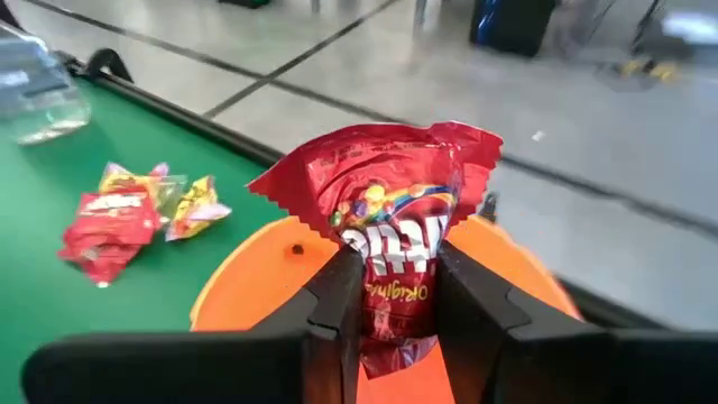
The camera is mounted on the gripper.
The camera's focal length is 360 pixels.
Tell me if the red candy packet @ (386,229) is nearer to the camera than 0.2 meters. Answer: yes
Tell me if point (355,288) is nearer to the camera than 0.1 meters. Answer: yes
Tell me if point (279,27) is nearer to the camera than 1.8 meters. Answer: no
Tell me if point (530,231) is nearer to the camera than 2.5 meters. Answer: yes
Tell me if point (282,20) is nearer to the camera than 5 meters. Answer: yes
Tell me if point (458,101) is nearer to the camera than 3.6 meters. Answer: yes
